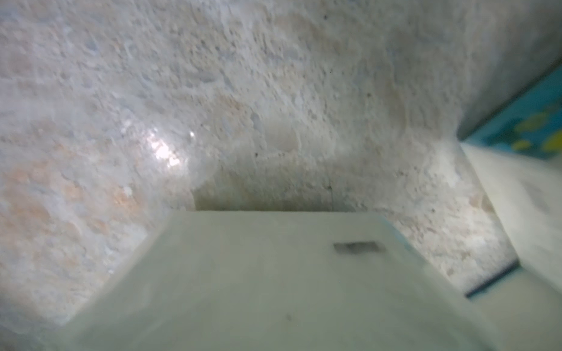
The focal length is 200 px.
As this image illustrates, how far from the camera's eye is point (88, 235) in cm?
9.7

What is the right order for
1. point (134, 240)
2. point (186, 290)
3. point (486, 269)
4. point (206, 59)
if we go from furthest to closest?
point (486, 269) → point (134, 240) → point (206, 59) → point (186, 290)

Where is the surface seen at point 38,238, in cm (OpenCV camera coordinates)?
(-12.0, 2.9, 9.5)

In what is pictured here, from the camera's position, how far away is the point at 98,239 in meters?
0.098

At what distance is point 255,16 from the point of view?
0.073 metres

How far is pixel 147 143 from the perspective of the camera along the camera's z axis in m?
0.085

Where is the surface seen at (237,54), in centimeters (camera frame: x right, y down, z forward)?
(-1.7, -4.3, 7.7)

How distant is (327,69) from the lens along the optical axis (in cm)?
8.1

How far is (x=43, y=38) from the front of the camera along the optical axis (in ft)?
0.229

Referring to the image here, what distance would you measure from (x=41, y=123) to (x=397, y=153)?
152 mm

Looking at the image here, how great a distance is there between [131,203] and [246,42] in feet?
0.275

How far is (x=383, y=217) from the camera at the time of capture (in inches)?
4.17

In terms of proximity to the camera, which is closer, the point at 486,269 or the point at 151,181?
the point at 151,181

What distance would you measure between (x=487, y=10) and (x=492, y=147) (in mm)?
48

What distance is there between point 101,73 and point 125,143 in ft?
0.083

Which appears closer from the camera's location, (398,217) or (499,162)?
(499,162)

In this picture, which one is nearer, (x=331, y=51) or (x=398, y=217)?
(x=331, y=51)

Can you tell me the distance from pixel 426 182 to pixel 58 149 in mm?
167

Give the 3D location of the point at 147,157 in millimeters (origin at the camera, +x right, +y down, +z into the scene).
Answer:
(-58, -7, 87)

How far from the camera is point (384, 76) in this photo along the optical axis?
0.084 meters

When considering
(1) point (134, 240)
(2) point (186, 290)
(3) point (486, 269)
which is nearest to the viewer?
(2) point (186, 290)

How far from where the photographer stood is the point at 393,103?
0.088 meters

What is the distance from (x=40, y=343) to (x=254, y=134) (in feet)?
0.589
